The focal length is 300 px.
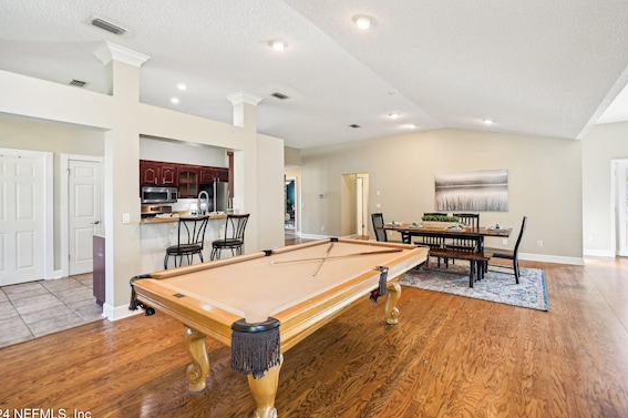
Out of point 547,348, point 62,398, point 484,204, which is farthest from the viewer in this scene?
point 484,204

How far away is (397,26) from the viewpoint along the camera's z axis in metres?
2.26

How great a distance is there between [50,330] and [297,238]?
6.50 m

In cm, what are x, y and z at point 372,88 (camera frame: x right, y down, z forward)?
(84, -171, 419)

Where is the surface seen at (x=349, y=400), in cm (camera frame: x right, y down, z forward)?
(22, 118, 190)

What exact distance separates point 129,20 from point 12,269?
4301mm

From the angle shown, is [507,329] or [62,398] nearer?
[62,398]

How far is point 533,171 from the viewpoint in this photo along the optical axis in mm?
5747

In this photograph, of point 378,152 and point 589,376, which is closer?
point 589,376

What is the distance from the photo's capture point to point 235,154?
4795 millimetres

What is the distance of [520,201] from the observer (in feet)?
19.4

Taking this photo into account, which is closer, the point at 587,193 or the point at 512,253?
the point at 512,253

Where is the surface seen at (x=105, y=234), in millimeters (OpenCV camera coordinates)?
(-2271, 273, 3386)

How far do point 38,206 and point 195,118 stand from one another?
3058 mm

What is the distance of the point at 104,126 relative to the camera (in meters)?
3.21

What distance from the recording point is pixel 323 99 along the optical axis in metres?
4.69

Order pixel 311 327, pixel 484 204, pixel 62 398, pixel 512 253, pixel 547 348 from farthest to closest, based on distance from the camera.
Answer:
pixel 484 204
pixel 512 253
pixel 547 348
pixel 62 398
pixel 311 327

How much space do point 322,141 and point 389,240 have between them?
3.21 metres

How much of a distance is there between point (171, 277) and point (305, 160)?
7.66m

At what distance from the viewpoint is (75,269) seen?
522 cm

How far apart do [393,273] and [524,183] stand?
5.03m

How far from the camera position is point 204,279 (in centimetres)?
205

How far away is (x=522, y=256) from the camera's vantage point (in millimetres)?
5939
